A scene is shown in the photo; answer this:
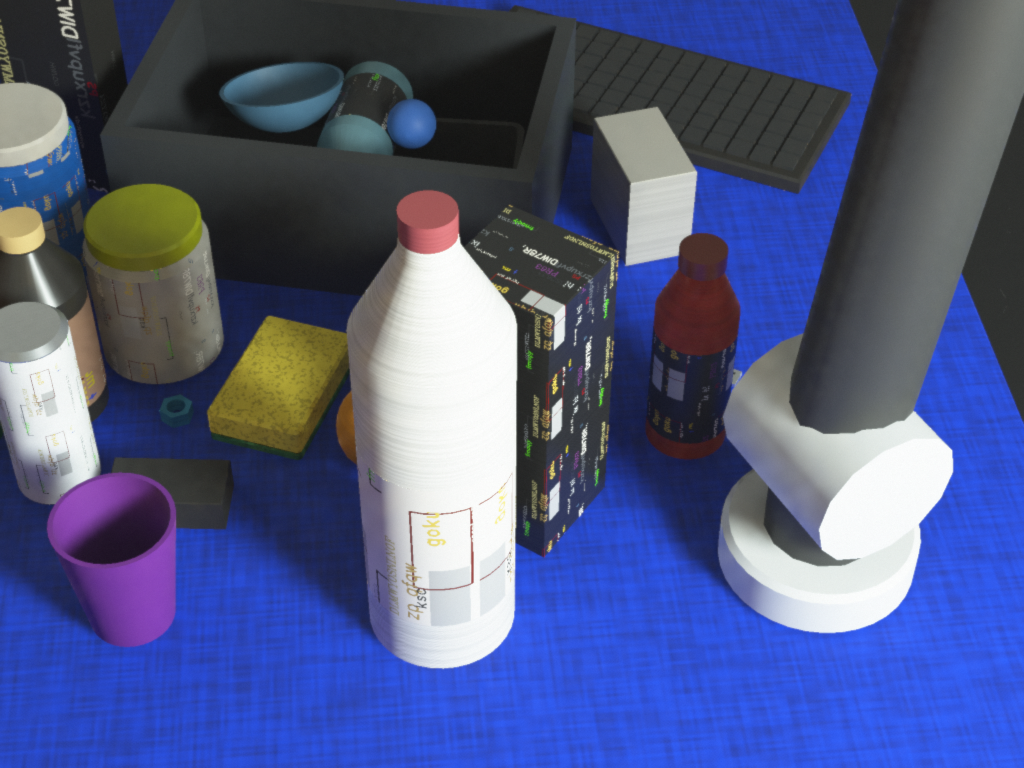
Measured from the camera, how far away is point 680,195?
1298 millimetres

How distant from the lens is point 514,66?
1.372 meters

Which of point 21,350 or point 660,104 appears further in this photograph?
point 660,104

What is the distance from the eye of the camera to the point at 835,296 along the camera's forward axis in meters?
0.965

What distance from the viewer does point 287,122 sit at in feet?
4.269

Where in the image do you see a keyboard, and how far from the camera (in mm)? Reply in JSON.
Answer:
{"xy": [707, 104], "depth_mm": 1446}

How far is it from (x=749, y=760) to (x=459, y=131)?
568 millimetres

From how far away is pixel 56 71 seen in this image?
1.320 metres

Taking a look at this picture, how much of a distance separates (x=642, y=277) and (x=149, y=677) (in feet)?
1.549

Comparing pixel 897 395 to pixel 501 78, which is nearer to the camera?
pixel 897 395

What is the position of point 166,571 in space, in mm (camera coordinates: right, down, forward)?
(-200, 108, 1050)

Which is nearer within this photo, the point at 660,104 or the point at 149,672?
the point at 149,672

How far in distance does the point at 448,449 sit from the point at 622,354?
345 millimetres

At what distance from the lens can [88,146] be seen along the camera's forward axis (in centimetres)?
136.2

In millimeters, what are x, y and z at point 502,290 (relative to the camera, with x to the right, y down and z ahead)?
(-5, -52, 1009)

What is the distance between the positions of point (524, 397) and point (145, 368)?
1.019 ft

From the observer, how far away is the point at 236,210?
1.270 m

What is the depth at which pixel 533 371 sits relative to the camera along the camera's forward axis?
3.366 ft

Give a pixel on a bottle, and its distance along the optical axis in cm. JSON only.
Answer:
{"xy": [435, 443], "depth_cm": 93.7}
